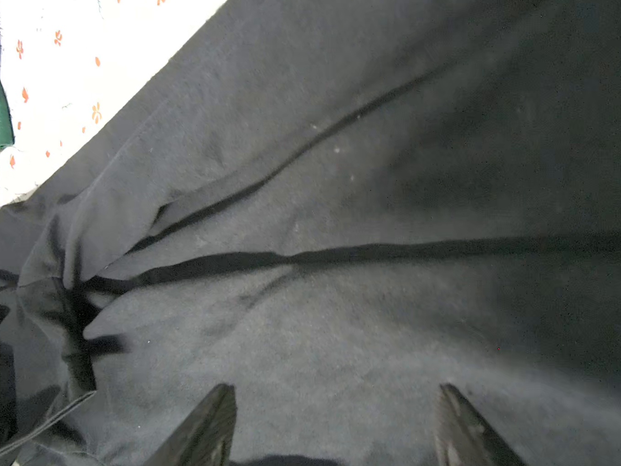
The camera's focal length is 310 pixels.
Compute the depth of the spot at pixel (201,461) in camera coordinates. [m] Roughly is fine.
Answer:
0.08
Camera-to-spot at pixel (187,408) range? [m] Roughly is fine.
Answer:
0.23
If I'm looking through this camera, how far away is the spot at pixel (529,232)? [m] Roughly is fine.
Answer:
0.11
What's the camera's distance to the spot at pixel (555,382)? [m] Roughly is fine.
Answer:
0.11
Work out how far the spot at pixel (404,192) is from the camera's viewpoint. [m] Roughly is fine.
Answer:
0.14
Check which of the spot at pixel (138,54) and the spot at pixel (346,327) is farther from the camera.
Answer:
spot at pixel (138,54)
